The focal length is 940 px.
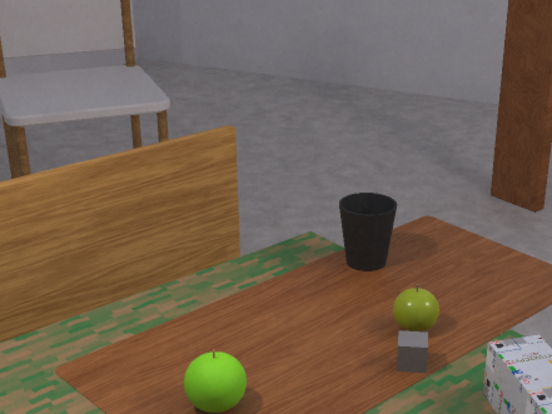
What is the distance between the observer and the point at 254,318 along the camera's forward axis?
1259 mm

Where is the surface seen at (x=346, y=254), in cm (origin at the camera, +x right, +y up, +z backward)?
(10.4, -7.0, -139.2)

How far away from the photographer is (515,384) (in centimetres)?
99.3

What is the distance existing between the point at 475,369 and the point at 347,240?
1.029ft

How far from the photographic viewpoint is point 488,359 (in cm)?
105.8

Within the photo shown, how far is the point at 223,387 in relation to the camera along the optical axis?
1.033m

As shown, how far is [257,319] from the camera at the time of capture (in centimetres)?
125.6

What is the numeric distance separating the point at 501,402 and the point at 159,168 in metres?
0.735

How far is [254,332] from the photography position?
1.226 metres

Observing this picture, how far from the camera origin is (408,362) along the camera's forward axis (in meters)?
1.125

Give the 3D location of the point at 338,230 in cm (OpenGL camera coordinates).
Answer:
(19.6, -7.5, -295.9)

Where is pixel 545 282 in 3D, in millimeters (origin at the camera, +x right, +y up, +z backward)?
(390, -108, -1338)

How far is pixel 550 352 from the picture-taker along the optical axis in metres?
1.033

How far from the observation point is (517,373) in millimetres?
995
